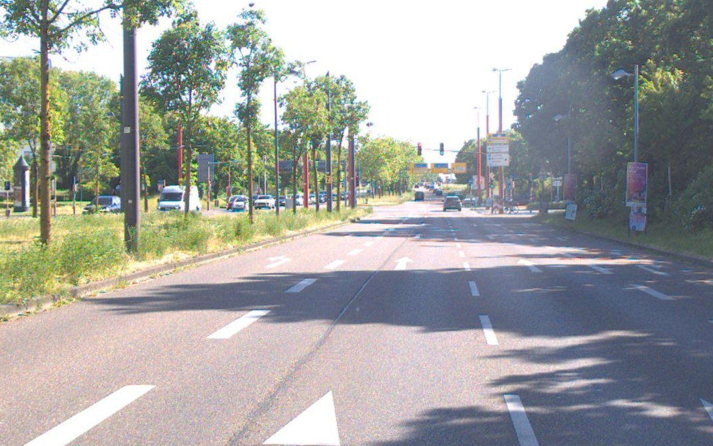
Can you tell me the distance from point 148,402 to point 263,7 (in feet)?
101

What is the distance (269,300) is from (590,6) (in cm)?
4418

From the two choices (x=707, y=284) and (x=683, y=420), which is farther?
(x=707, y=284)

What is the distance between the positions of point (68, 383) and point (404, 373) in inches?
110

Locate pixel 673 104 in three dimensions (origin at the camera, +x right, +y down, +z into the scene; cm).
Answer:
(1326, -473, 4496)

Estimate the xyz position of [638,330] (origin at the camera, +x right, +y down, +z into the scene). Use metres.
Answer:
(3.27, 1.19, 12.53)

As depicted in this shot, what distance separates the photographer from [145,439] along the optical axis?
6.80 metres

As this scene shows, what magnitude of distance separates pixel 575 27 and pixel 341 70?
55.5 feet

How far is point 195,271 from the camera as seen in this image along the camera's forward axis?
21.4 meters

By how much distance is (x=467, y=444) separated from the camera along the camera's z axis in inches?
269

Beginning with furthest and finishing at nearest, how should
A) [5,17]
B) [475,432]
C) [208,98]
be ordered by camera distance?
[208,98], [5,17], [475,432]

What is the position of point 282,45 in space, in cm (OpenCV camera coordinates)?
(-250, -572, 3661)

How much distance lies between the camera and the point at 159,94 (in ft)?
92.9

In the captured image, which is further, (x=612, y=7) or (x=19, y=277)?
(x=612, y=7)

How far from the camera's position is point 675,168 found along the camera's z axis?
2038 inches

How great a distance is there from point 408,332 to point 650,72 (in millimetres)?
37001

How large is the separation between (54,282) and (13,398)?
7685mm

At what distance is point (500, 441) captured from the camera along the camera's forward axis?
6.69 metres

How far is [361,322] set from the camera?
1306cm

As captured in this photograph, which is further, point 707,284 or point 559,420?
point 707,284

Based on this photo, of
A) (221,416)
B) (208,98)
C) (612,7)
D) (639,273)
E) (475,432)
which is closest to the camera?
(475,432)

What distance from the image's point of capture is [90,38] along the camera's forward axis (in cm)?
1920

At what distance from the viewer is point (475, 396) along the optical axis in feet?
27.4
